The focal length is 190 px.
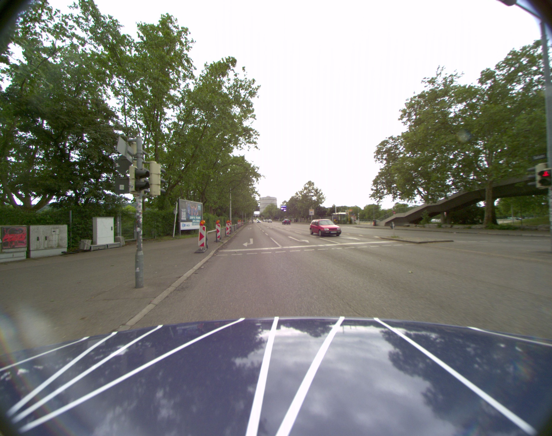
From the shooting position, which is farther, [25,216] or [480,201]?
[480,201]

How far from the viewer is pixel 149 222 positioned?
15063mm

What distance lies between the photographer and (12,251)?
793cm

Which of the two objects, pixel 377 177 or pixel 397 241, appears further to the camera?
pixel 377 177

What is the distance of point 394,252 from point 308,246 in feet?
14.7

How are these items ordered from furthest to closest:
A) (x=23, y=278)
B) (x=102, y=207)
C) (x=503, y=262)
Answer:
(x=102, y=207), (x=503, y=262), (x=23, y=278)

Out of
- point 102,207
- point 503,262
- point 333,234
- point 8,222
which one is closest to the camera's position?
point 503,262

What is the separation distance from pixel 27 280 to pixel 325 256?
32.7 feet

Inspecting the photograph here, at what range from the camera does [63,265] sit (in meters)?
7.53

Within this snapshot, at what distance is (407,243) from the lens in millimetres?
10852

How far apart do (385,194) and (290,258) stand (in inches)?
1434

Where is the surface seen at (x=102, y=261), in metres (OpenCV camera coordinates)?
(-7.43, 1.74, 8.26)

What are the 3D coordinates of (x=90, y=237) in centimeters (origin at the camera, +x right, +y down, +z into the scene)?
(-1124, 106, 1166)

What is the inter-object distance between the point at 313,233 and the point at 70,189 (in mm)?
16500

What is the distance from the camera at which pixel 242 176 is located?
3024 cm

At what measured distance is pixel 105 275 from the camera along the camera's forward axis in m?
6.14

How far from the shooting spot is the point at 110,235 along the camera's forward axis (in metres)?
10.9

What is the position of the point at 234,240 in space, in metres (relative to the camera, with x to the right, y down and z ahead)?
(-3.66, 1.76, 16.51)

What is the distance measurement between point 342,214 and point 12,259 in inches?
1819

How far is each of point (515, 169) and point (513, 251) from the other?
33.5 ft

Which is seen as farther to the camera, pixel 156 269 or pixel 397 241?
pixel 397 241

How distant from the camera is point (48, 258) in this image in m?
8.84

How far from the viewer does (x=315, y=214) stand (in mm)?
65464
